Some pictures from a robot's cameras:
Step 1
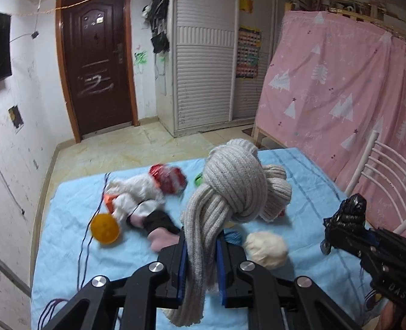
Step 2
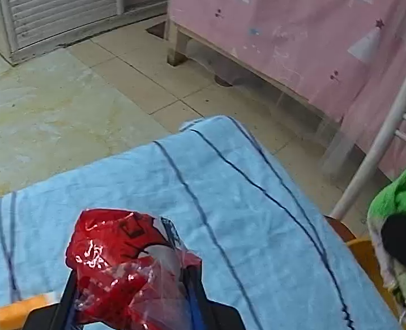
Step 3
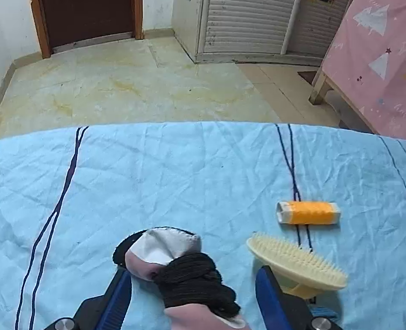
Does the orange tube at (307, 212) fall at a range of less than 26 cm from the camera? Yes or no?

Yes.

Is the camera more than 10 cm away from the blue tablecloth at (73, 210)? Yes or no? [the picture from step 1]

Yes.

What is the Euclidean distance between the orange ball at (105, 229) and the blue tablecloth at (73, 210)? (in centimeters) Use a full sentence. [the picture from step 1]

The orange ball at (105, 229) and the blue tablecloth at (73, 210) sit about 10.9 cm from each other.

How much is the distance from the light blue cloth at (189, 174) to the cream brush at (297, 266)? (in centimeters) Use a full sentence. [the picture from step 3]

The distance from the light blue cloth at (189, 174) to the cream brush at (297, 266) is 11.8 cm.

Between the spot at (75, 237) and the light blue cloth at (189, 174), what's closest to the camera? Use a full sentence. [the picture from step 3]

Comparing how far the spot at (75, 237) and the light blue cloth at (189, 174) are from the camera, the nearer is the spot at (75, 237).

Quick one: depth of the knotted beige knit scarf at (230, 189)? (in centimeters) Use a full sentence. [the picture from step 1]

Along the camera's viewing axis, the knotted beige knit scarf at (230, 189) is 10.8 cm out.

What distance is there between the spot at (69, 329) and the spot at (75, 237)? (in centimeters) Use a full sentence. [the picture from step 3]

Going straight from the spot at (69, 329) to the spot at (75, 237) covers 12.4 cm.

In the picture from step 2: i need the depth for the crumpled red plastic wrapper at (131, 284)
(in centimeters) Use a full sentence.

Relative to the camera, the crumpled red plastic wrapper at (131, 284) sits at a depth of 9.0 cm.

